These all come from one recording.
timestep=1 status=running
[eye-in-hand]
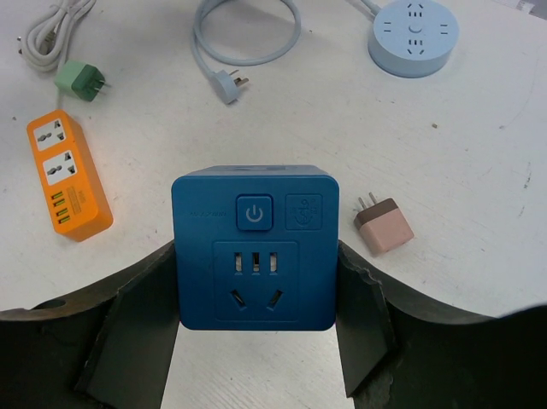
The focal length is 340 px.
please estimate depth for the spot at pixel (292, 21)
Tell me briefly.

It's 45.9 cm away.

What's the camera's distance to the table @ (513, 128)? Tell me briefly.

It's about 37.5 cm away.

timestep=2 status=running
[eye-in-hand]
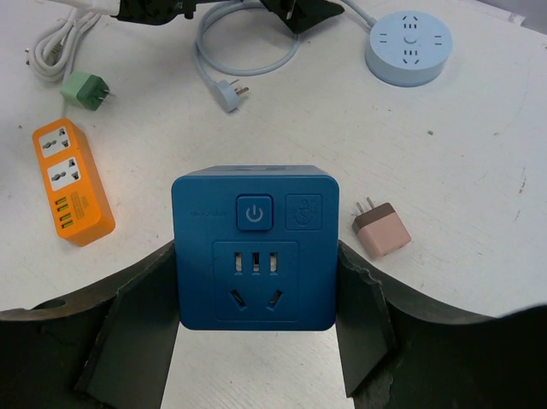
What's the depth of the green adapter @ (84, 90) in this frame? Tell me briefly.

42.9 cm or so.

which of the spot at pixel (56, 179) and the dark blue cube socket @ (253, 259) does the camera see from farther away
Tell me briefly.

It would be the spot at pixel (56, 179).

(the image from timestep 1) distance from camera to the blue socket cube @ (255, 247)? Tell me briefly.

It's roughly 11.8 cm from the lens.

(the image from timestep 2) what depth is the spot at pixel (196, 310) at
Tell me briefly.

12.4 cm.

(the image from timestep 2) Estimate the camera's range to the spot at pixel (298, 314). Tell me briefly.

About 12.3 cm.

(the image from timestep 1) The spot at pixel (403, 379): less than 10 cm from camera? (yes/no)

yes

